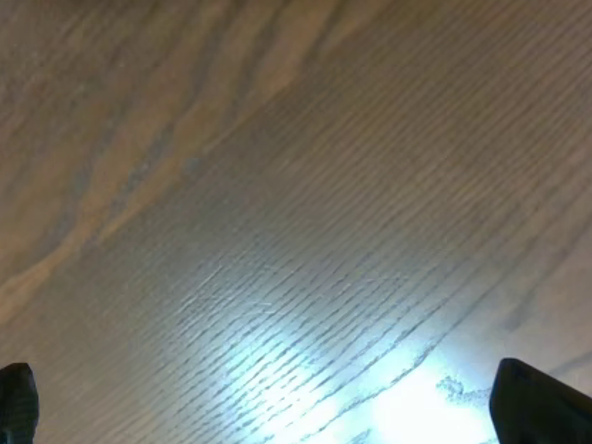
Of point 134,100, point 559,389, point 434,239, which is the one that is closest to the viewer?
point 559,389

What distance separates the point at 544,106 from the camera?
0.241 meters

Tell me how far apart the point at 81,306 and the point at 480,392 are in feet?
0.763

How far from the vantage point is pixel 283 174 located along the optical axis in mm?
242

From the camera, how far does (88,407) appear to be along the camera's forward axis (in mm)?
264

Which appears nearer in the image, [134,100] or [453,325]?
[134,100]

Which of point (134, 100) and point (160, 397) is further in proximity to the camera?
point (160, 397)

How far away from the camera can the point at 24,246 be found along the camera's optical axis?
9.58 inches

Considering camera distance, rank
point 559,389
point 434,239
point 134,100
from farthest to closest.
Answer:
1. point 434,239
2. point 134,100
3. point 559,389

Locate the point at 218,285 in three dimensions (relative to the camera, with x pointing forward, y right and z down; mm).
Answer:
(252, -43, 35)

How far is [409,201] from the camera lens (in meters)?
0.247

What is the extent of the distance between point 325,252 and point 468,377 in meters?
0.111

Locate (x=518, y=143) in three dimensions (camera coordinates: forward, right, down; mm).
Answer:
(244, 113, -40)

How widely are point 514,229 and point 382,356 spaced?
0.099m

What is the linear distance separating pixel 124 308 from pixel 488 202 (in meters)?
0.205

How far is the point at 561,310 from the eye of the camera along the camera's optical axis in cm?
26.3

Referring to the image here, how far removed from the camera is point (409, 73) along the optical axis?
9.25 inches

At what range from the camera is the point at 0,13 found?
0.221m

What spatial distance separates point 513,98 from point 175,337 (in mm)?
218

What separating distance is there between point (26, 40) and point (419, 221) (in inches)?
8.75

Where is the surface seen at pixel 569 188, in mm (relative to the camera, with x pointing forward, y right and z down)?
(250, 141, -17)

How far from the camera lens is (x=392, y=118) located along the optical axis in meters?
0.239

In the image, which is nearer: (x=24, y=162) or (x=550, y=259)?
(x=24, y=162)
